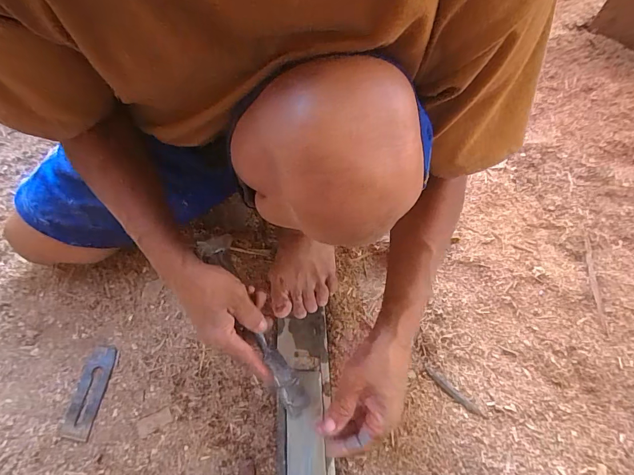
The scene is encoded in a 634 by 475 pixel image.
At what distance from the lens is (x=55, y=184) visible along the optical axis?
54.9 centimetres

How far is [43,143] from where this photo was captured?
798mm

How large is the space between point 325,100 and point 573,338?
23.59 inches

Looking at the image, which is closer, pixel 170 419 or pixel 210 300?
pixel 210 300

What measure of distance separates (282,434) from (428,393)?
22.2 cm

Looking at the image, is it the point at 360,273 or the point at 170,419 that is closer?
the point at 170,419

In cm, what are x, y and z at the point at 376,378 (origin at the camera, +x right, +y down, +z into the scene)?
(6.2, 14.8, 38.7)

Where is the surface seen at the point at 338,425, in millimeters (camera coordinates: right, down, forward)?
(23, 201, 393)

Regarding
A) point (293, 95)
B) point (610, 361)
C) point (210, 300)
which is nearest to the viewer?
point (293, 95)

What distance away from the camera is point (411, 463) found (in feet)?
1.675

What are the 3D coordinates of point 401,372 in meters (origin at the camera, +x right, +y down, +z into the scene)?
(0.091, 0.145, 0.397)

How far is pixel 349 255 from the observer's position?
656 mm

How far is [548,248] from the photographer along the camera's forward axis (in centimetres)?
65.3

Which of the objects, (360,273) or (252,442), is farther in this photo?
(360,273)

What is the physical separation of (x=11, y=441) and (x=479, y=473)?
0.689 m

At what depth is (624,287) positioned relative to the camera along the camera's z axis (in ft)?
2.011

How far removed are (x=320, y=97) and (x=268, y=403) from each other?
18.84 inches

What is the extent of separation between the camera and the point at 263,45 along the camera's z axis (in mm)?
246

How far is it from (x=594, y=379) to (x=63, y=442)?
80.7 cm

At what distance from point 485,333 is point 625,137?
1.558ft

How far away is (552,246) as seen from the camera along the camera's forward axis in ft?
2.142

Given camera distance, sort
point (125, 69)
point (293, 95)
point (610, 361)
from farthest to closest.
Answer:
point (610, 361), point (125, 69), point (293, 95)

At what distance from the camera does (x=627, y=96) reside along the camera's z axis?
72.5cm
